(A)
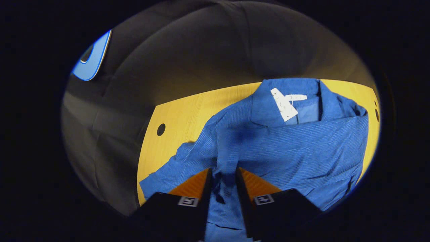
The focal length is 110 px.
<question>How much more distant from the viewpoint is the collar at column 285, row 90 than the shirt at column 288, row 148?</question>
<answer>roughly 0.047m</answer>
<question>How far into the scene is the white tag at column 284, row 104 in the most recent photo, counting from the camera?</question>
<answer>roughly 0.209m</answer>
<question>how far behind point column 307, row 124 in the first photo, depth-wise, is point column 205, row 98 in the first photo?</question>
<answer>roughly 0.173m</answer>
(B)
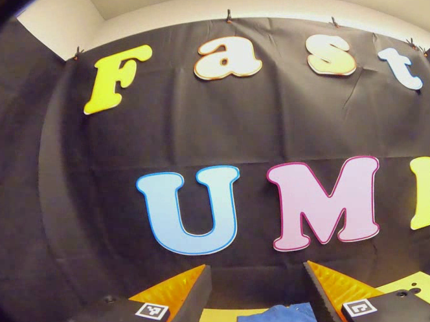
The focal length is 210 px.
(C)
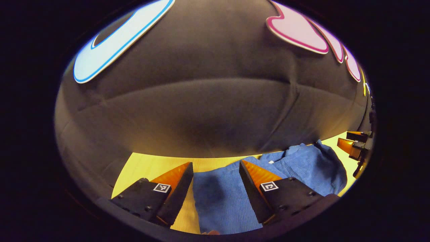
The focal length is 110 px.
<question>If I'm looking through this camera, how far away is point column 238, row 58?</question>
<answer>roughly 0.101m</answer>
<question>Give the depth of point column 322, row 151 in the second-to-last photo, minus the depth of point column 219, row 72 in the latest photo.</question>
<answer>0.471m</answer>
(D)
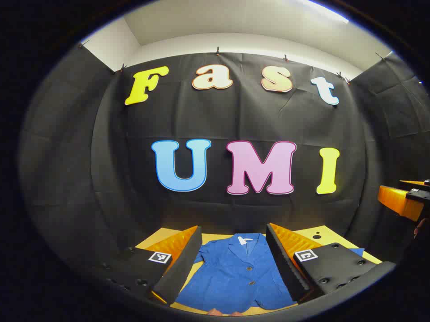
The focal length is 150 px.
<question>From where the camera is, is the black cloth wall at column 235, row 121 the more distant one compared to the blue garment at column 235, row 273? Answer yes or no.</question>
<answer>yes</answer>
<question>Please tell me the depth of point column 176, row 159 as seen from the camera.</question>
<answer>roughly 0.769m</answer>
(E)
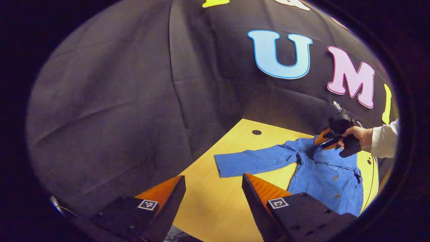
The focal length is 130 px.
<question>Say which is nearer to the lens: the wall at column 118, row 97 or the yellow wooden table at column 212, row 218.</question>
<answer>the yellow wooden table</answer>
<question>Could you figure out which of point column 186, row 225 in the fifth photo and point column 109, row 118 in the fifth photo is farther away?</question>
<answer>point column 109, row 118 in the fifth photo</answer>
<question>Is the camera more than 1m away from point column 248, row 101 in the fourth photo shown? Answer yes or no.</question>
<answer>no</answer>
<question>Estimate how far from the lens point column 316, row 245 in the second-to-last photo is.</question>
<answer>roughly 0.070m</answer>
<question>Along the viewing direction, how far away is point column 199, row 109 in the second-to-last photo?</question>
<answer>roughly 0.753m</answer>
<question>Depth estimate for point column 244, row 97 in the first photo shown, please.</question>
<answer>roughly 0.276m</answer>
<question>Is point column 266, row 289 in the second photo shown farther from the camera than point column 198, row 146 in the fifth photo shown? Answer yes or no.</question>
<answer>no</answer>
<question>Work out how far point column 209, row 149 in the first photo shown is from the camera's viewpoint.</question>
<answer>roughly 0.250m</answer>
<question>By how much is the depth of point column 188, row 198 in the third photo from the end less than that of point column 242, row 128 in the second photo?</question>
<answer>0.431m</answer>
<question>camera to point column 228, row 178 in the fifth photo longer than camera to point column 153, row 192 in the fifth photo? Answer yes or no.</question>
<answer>yes</answer>
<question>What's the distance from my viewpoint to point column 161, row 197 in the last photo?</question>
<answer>roughly 0.080m</answer>
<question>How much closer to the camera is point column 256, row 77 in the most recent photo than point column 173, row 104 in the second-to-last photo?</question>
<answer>0.152m</answer>
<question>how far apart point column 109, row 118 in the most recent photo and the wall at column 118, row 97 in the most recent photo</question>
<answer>roughly 0.117m</answer>
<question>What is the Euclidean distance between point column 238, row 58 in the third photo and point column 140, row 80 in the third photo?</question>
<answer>roughly 0.136m</answer>
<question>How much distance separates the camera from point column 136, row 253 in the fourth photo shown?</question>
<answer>roughly 0.067m</answer>
